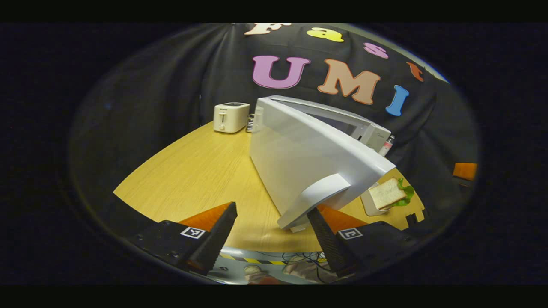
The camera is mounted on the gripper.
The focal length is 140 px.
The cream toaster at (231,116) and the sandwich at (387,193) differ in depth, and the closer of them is the sandwich.
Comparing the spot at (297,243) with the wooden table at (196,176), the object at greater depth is the wooden table at (196,176).
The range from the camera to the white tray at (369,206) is 267mm.
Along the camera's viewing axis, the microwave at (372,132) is 310mm out.
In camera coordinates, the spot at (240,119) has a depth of 616mm.
